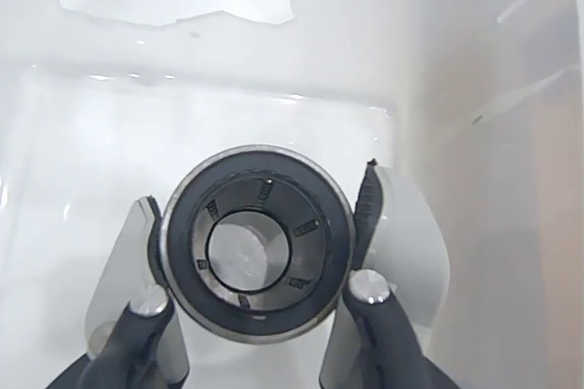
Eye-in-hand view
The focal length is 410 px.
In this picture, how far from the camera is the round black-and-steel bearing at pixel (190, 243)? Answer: ~10.5 centimetres
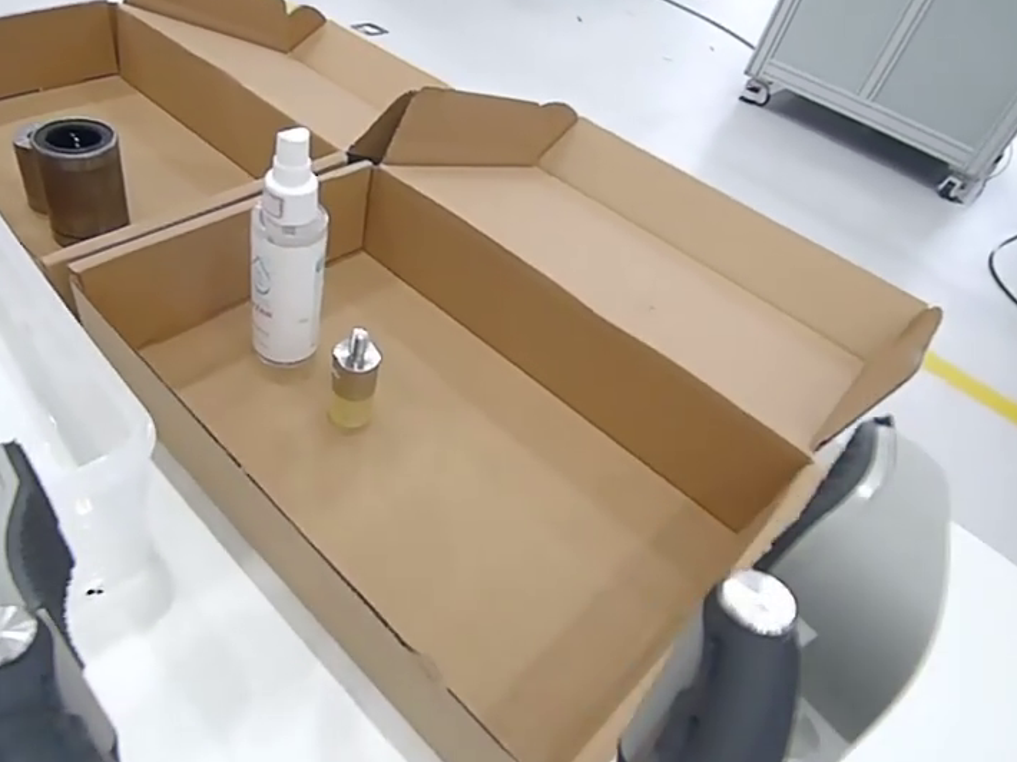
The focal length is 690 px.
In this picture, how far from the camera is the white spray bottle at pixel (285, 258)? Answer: ~35.3 centimetres
